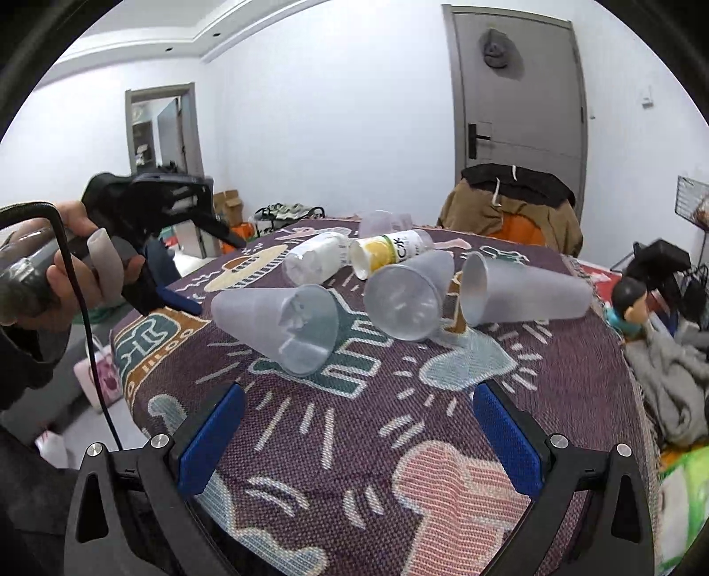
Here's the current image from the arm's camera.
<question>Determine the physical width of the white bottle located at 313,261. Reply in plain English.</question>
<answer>I'd say 0.067 m.</answer>
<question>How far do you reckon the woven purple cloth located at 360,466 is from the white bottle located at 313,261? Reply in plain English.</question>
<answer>The distance is about 0.290 m.</answer>
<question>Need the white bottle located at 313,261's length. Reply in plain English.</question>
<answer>It's 0.120 m long.</answer>
